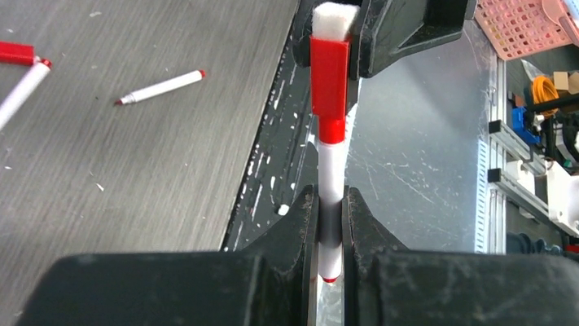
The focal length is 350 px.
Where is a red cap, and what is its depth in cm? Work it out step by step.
Location: (328, 51)
Endpoints: (329, 41), (329, 143)
Apparent size = 143 - 41 = 102 px
True size ≈ 3.0 cm
Depth = focal length * true size / apparent size = 350 * 3.0 / 102 = 10.3 cm
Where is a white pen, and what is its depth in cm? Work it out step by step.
Location: (189, 78)
Endpoints: (115, 103), (204, 73)
Apparent size = sqrt((204 - 115)^2 + (103 - 73)^2) = 94 px
True size ≈ 8.5 cm
Depth = focal length * true size / apparent size = 350 * 8.5 / 94 = 31.6 cm
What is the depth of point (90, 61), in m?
0.293
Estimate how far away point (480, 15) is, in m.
0.802
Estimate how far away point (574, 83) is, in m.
3.639
